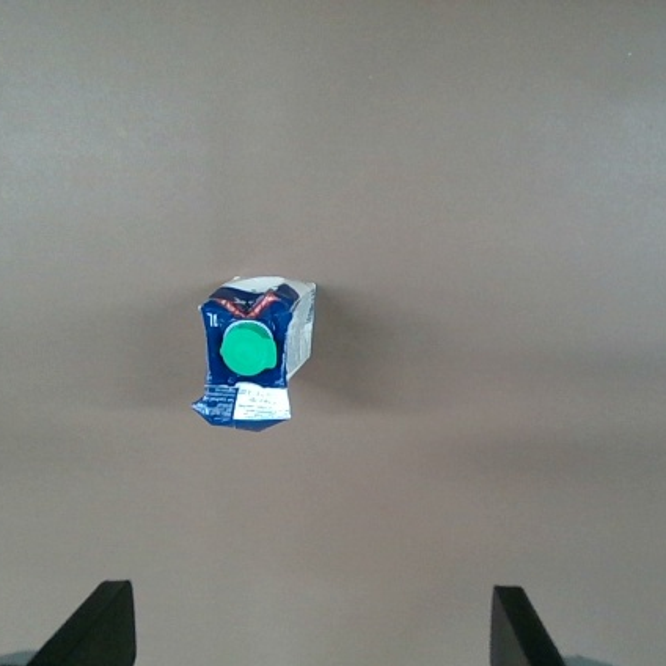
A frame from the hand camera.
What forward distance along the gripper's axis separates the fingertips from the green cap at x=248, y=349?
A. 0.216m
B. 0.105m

A

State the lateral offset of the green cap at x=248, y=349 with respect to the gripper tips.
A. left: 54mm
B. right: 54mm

A

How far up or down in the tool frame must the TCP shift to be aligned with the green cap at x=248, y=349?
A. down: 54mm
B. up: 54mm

B

